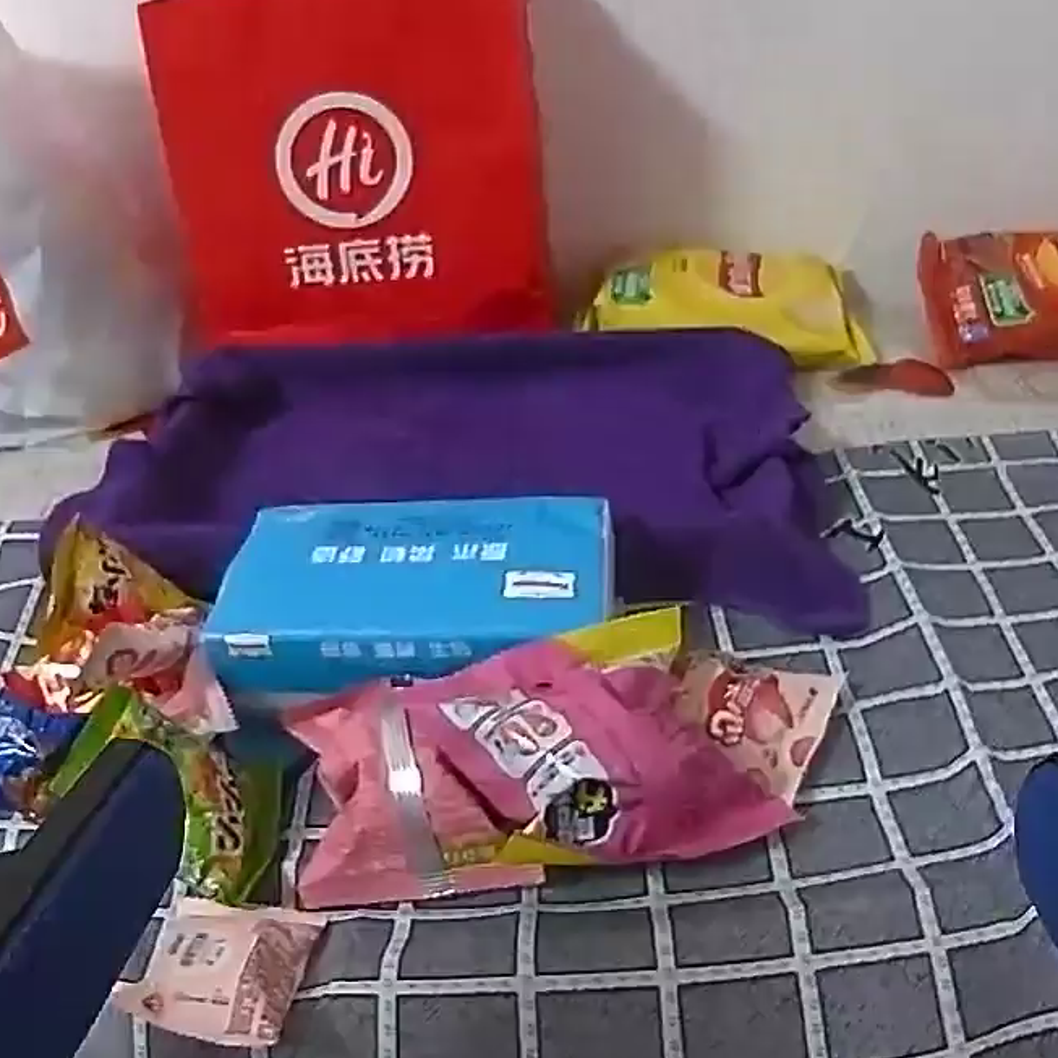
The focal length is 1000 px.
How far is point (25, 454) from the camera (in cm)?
59.9
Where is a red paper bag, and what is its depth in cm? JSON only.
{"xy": [349, 114], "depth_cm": 54.6}
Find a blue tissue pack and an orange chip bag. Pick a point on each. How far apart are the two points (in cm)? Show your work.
Blue tissue pack: pixel (331, 597), depth: about 36.8 cm
Orange chip bag: pixel (1032, 290), depth: about 63.1 cm
Gap across the image: about 43.1 cm
Depth gap = 63.1 - 36.8 = 26.3 cm
Total distance = sqrt(gap across the image^2 + depth gap^2) = sqrt(43.1^2 + 26.3^2) = 50.5 cm
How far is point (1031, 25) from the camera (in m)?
0.613
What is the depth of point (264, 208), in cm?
57.6
